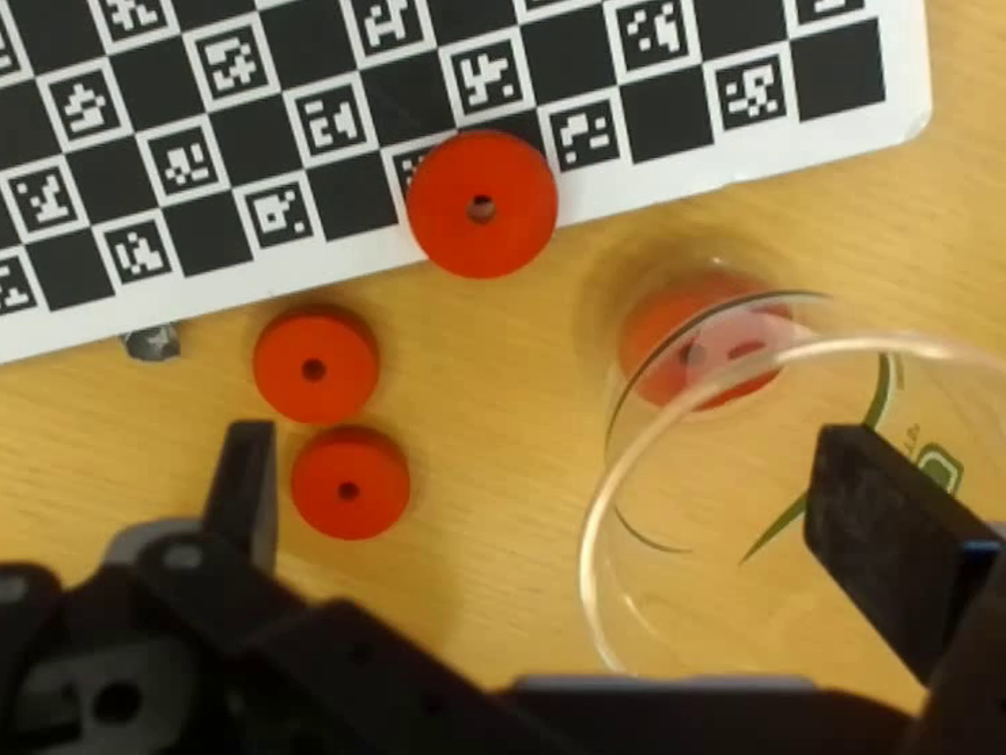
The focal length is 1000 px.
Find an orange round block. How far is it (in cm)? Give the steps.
Pixel: (316, 357)
Edge pixels: (253, 367), (378, 367)
Size in the image = 378 - 253 = 125 px
Physical size ≈ 3.6 cm
Depth = focal length * physical size / size in the image = 1000 * 3.6 / 125 = 28.8 cm
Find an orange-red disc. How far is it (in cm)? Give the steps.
Pixel: (484, 200)
Edge pixels: (410, 223), (555, 186)
Size in the image = sqrt((555 - 410)^2 + (223 - 186)^2) = 150 px
Physical size ≈ 3.6 cm
Depth = focal length * physical size / size in the image = 1000 * 3.6 / 150 = 24.0 cm
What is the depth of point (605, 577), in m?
0.33
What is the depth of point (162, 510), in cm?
32.6
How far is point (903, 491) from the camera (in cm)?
13.3
